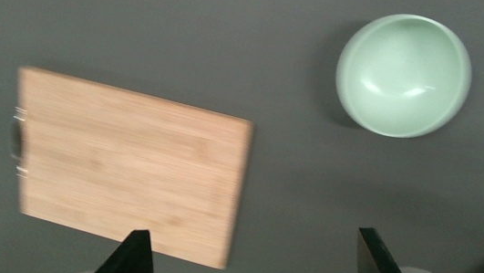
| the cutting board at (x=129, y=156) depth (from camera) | 503 millimeters. |
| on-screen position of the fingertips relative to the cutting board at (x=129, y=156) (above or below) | Below. |
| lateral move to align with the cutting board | 202 millimeters to the left. |
